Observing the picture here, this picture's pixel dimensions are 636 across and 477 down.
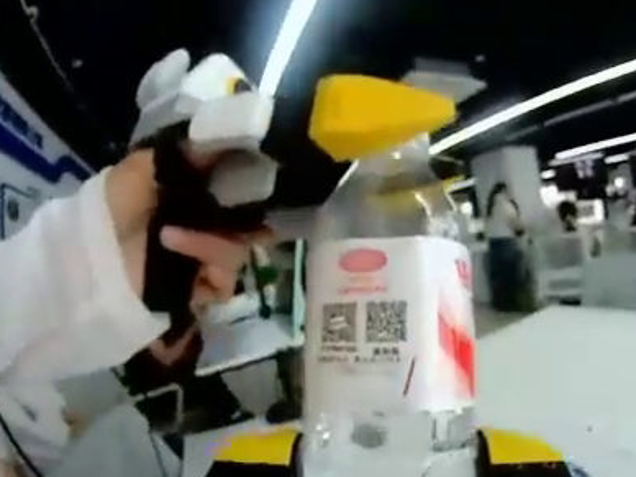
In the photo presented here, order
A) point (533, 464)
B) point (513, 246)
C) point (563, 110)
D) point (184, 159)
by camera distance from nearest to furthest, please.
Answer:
point (533, 464)
point (184, 159)
point (513, 246)
point (563, 110)

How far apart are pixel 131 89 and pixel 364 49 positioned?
2.202m

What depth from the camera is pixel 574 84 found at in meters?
2.955

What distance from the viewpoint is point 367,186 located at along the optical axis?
0.105 meters

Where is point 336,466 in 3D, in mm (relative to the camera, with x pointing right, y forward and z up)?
(3, 76, -58)

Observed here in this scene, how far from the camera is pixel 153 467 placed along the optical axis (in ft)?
1.453

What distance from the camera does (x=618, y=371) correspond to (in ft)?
1.446

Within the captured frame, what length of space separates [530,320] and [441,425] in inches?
41.69

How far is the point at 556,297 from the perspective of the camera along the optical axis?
7.475 ft

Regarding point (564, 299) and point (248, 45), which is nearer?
point (564, 299)

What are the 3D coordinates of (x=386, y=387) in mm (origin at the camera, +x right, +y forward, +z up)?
(16, 79, -37)

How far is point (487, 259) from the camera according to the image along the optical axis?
3539 mm

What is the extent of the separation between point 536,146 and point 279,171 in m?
5.235

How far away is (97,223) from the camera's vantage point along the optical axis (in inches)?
5.76

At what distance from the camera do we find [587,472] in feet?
0.803

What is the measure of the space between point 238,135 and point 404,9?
2979 mm

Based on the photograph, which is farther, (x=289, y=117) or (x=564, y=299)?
(x=564, y=299)

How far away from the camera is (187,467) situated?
0.512 m

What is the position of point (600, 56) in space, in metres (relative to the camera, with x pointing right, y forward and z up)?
(2.961, 2.510, 2.203)

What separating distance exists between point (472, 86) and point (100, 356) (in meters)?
3.651

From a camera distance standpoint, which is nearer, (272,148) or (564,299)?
(272,148)

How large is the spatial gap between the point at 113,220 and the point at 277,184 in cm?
8.8

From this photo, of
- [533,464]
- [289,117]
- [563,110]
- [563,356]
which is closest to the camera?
[533,464]
